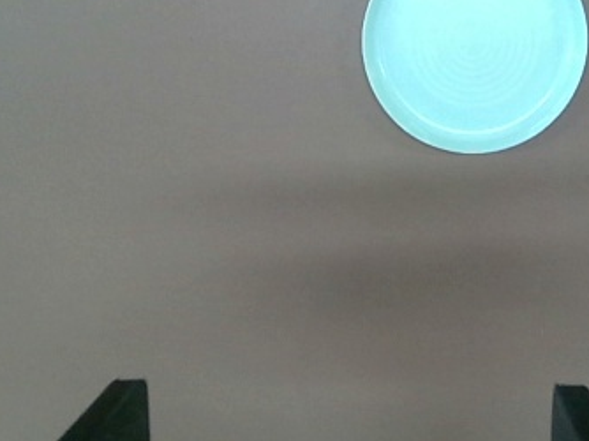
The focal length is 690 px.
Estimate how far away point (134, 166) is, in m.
0.601
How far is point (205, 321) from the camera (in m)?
0.618
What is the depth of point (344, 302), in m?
0.607
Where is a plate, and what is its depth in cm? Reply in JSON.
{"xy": [473, 27], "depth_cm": 56.3}
